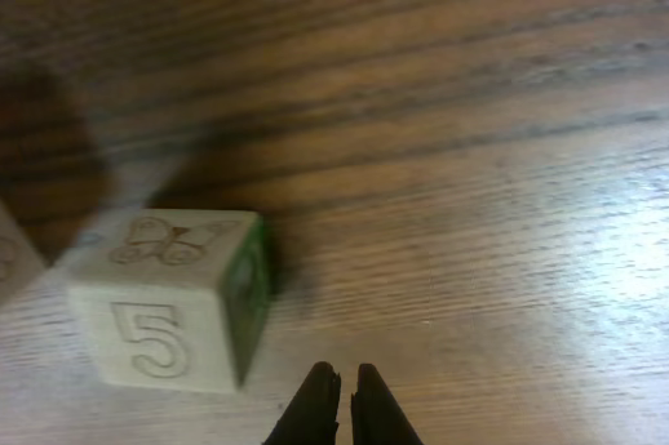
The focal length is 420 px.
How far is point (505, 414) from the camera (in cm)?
12.6
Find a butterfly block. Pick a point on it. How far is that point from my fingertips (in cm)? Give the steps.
Where the fingertips would meet: at (341, 384), depth ≈ 9.5 cm
Butterfly block: at (169, 283), depth ≈ 7.6 cm
Ahead = object depth - fingertip depth = 7.6 - 9.5 = -1.9 cm
Right of the fingertips ≈ -3.1 cm
Down from the fingertips ≈ -2.5 cm
Distance = √(ahead² + right² + down²) = √((-1.9)² + (-3.1)² + (-2.5)²) = 4.4 cm
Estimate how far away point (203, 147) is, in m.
0.095
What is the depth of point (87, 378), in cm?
13.5
